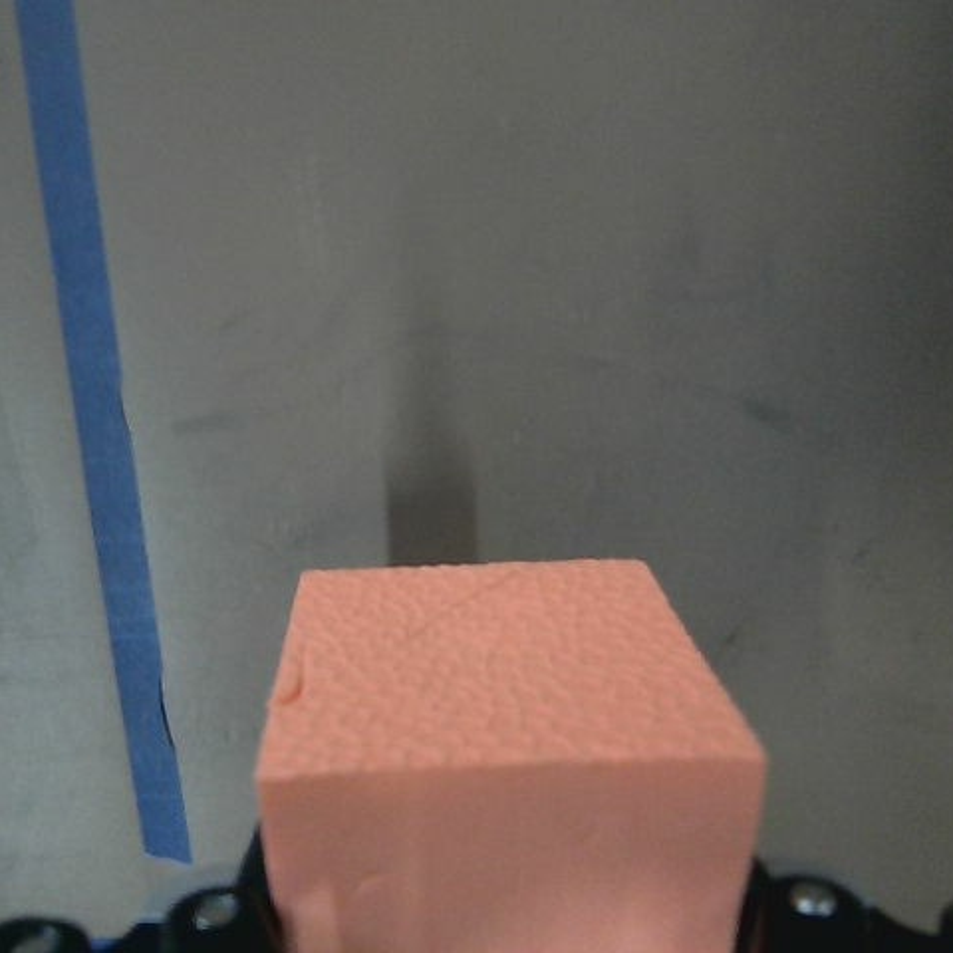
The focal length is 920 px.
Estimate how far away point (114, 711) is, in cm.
19.6
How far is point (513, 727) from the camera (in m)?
0.11
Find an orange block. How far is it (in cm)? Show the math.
Position in the image: (509, 759)
Edges: (261, 756), (763, 756)
Size in pixels = 763 - 261 = 502 px
Actual size ≈ 5.7 cm
Distance = focal length · actual size / size in pixels = 920 · 5.7 / 502 = 10.4 cm
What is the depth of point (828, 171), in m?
0.17
